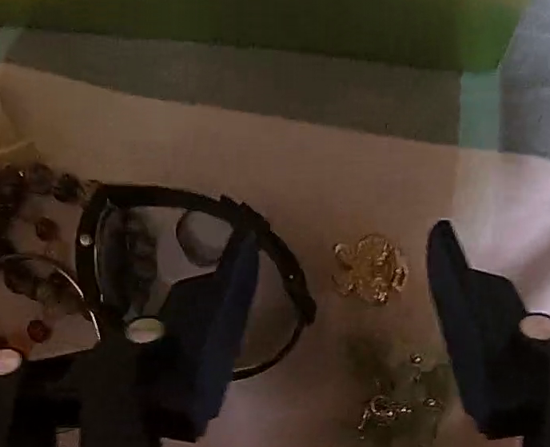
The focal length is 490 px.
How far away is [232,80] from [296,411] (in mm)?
117

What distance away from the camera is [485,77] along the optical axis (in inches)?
6.50

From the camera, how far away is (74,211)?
0.553 feet

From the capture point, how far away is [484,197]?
154mm

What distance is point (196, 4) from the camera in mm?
158

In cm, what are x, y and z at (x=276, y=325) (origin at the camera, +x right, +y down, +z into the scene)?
(0.0, 3.2, 15.2)

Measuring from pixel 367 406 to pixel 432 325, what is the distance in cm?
3.2

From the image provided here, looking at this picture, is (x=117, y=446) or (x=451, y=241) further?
(x=451, y=241)

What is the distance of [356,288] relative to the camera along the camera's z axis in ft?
0.475

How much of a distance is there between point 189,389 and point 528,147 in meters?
0.140

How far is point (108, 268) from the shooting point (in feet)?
0.465

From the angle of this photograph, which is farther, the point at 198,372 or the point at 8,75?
the point at 8,75

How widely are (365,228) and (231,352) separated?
0.245 ft

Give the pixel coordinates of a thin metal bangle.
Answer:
(31, 302)

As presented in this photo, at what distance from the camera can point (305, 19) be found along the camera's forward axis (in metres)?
0.155

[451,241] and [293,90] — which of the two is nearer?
[451,241]

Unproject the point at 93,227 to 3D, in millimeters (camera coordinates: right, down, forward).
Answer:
(-52, 3, 134)

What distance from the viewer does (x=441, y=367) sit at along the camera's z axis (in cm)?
14.1
